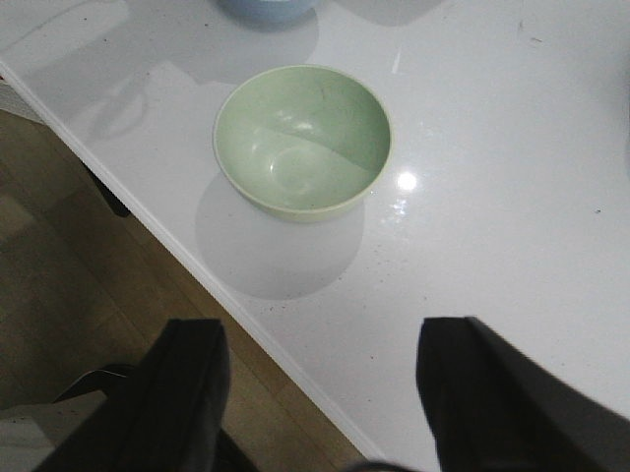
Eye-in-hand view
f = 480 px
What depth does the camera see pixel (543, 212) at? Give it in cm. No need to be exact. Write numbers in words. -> Forty centimetres
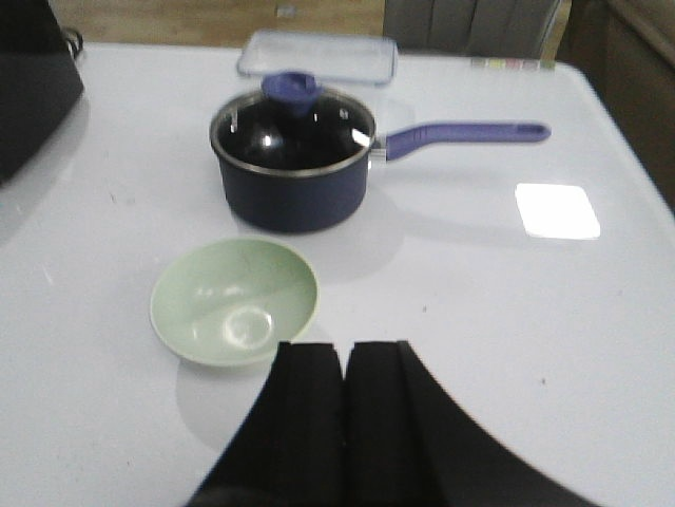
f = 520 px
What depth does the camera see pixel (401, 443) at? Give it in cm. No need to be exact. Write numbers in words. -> Nine centimetres
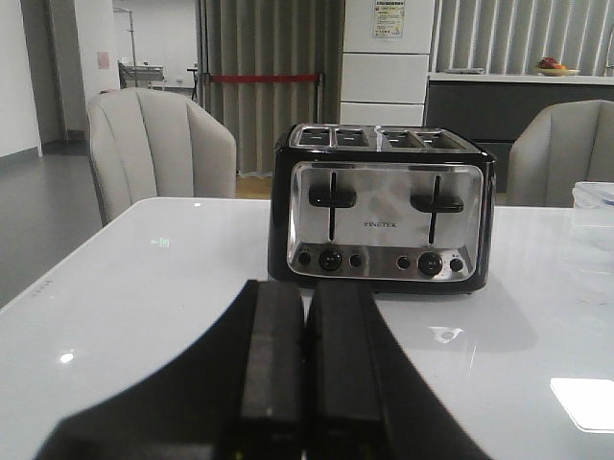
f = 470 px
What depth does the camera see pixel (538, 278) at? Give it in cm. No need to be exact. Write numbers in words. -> Sixty-three centimetres
